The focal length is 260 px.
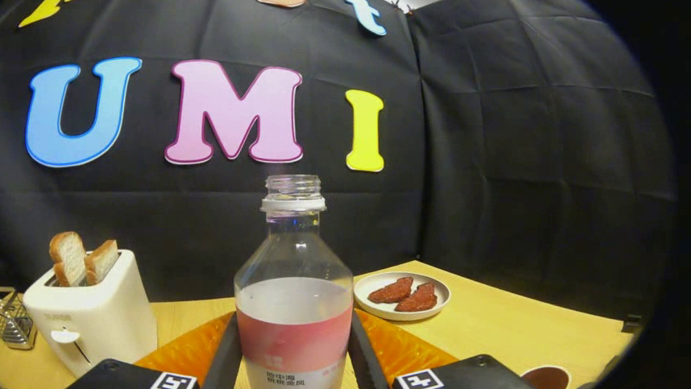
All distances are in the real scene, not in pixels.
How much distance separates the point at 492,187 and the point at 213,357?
1053mm

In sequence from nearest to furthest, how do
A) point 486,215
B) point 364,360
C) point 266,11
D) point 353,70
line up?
point 364,360, point 266,11, point 353,70, point 486,215

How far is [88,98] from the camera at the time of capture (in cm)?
32.6

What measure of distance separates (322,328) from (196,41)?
2.421 feet

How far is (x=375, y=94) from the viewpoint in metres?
0.879

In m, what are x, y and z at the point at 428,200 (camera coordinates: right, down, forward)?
(0.356, 0.024, 1.083)

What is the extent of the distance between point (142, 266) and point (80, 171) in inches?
11.00

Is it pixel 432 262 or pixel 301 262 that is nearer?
pixel 301 262

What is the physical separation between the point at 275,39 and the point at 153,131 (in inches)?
18.38

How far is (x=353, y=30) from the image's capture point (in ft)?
2.745

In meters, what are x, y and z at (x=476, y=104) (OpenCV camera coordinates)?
(0.559, -0.426, 0.945)

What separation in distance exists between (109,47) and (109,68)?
0.269 ft

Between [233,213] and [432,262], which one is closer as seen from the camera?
[233,213]

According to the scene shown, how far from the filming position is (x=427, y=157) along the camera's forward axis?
3.557ft

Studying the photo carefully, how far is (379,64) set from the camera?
91.0 centimetres

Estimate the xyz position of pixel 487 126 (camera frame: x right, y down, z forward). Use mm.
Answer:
(583, -314, 922)

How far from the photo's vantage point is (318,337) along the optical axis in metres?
0.101

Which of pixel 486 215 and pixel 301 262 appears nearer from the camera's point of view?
pixel 301 262

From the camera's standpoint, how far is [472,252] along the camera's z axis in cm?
95.4

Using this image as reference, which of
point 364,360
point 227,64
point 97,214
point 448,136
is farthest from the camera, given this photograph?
point 448,136

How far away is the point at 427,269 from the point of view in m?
0.696

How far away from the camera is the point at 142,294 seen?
264 millimetres

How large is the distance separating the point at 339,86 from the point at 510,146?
2.241 feet
